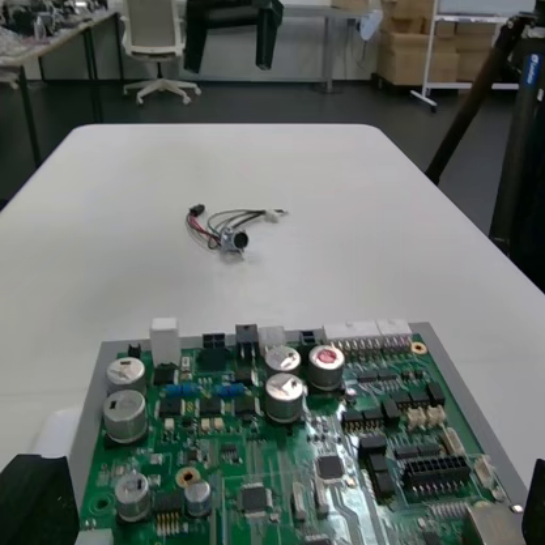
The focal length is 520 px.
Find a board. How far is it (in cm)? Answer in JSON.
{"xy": [310, 535], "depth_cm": 19.3}
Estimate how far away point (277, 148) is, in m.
1.107
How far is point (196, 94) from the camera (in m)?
4.731
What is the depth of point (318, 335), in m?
0.295
